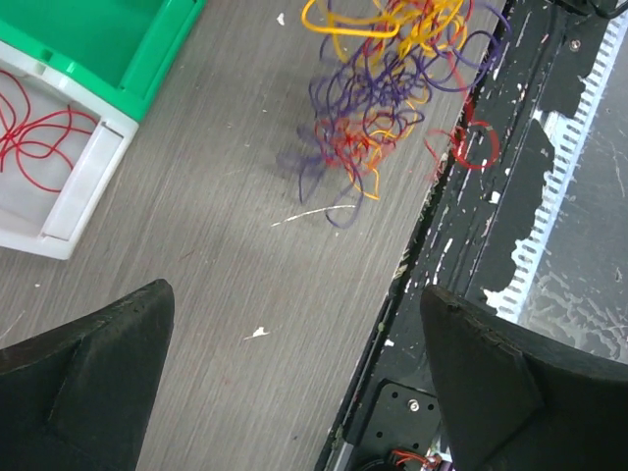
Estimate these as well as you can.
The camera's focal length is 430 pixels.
**Question:** How far off is the surface at [332, 157] from whoever took this picture?
A. 189mm
B. 391mm
**Answer:** B. 391mm

**Question:** Work out how far the surface at [561, 288] is from the camera's viewpoint.
A. 251mm
B. 80mm
C. 142mm
D. 444mm
**Answer:** D. 444mm

**Question:** Estimate the camera's range to the surface at [318, 450].
A. 193mm
B. 399mm
**Answer:** B. 399mm

**Question:** Which one is closer up, the surface at [518, 179] or the surface at [181, 128]?
A. the surface at [181, 128]
B. the surface at [518, 179]
**Answer:** A. the surface at [181, 128]

**Question:** Give me the depth of the surface at [270, 416].
A. 564mm
B. 822mm
C. 1198mm
D. 387mm
**Answer:** D. 387mm

